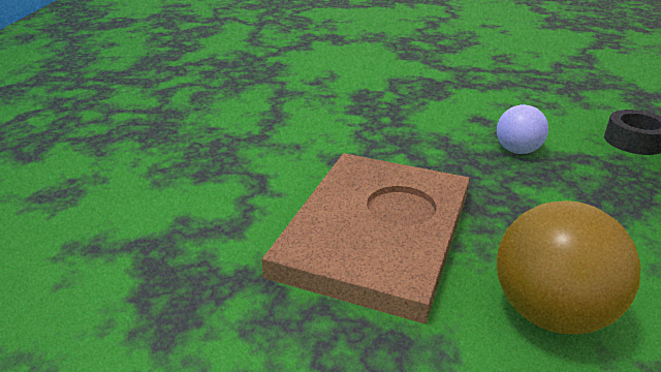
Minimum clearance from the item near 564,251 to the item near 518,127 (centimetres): 13.3
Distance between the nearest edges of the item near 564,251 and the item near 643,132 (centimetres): 18.8
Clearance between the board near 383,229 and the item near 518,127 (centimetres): 6.7
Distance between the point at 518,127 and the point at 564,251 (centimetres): 19.1
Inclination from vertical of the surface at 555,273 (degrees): 27
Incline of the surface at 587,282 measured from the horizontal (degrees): 63
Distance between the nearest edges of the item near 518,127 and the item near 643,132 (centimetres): 6.4
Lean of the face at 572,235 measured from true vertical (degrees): 65
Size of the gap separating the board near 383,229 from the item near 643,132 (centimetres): 15.8
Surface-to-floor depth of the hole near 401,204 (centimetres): 0.5
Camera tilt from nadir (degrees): 57
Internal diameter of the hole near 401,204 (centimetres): 4.6
